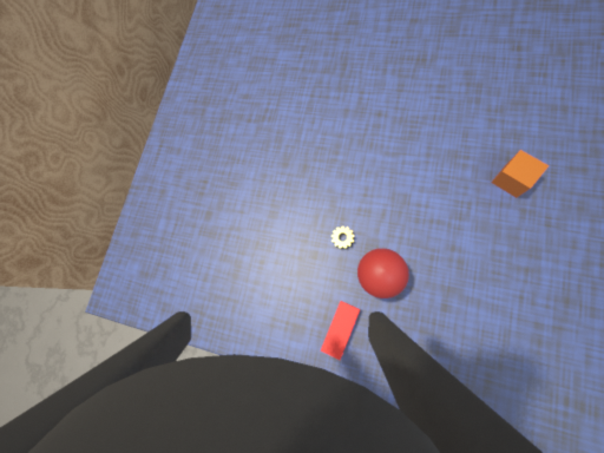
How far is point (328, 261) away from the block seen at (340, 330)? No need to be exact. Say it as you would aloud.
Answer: Eight centimetres.
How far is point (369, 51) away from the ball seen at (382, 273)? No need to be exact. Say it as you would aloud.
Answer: Thirty centimetres.
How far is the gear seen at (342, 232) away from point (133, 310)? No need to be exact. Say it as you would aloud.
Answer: Twenty-eight centimetres.
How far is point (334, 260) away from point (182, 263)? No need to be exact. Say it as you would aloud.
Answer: Nineteen centimetres.
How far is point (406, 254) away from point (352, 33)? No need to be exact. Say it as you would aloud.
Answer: Thirty-one centimetres.
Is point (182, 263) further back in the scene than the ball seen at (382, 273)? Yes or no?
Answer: Yes.
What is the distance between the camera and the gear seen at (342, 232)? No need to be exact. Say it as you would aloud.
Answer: Thirty-four centimetres.
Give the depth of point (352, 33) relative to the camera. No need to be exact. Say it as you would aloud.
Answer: Forty-one centimetres.
